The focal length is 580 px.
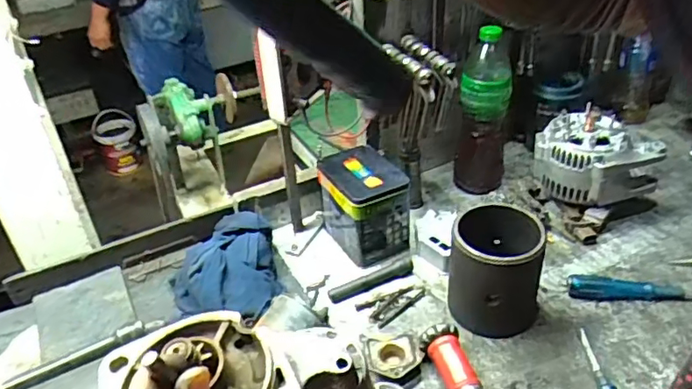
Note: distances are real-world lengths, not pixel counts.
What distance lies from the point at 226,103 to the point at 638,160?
764 millimetres

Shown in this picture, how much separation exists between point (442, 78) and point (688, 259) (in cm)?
43.5

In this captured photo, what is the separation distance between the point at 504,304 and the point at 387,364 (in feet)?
0.526

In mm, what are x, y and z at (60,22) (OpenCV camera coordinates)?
(-1171, -707, 2401)

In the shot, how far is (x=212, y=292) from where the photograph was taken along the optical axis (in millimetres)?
795

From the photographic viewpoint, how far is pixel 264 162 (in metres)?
1.729

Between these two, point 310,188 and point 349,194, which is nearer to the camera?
point 349,194

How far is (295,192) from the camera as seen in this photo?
937mm

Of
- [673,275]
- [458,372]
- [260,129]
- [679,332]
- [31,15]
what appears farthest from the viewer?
[31,15]

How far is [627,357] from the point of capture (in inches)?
27.92

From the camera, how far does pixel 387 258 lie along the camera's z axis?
2.853ft

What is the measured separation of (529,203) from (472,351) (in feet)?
0.912

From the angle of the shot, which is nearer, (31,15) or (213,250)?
(213,250)

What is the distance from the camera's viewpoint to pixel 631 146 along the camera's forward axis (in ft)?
2.816

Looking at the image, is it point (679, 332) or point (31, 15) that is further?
point (31, 15)

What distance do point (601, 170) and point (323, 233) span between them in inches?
16.88

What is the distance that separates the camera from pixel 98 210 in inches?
97.98

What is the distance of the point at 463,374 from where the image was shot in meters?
0.657

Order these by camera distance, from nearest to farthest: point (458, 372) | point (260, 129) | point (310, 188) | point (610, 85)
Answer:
point (458, 372) → point (310, 188) → point (610, 85) → point (260, 129)

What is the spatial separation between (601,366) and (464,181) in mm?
398

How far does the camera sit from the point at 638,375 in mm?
687

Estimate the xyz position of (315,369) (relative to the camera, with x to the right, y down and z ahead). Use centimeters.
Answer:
(-1.9, 10.9, 36.3)

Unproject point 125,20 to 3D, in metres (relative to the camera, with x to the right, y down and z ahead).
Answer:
(-0.912, -0.720, 2.419)
